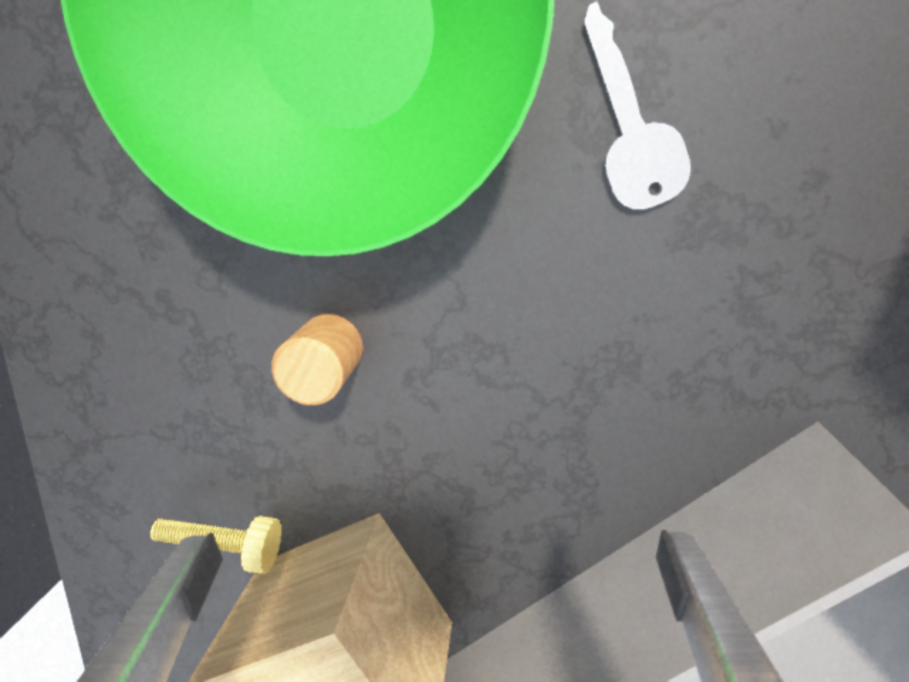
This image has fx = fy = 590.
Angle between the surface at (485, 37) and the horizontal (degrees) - 44°
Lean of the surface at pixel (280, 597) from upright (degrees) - 0°
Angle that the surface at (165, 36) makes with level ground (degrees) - 46°
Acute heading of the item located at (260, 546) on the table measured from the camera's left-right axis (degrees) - 5°
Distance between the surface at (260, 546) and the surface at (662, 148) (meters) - 0.183 m
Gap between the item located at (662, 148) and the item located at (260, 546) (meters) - 0.161 m
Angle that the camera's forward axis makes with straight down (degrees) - 20°
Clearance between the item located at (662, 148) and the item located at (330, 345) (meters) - 0.090 m
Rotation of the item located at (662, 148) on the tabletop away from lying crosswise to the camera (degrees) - 66°
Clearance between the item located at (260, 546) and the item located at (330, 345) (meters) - 0.060 m
